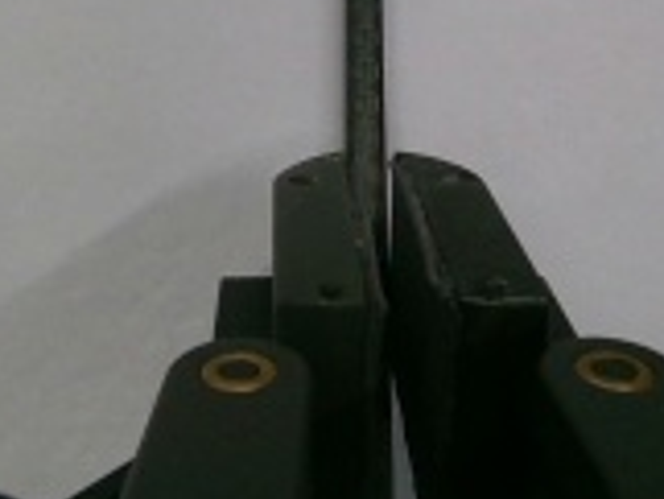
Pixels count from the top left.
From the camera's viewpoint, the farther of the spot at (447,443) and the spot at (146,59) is the spot at (146,59).
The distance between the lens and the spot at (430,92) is 4.8 inches.
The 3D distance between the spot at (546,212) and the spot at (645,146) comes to 0.7 inches.
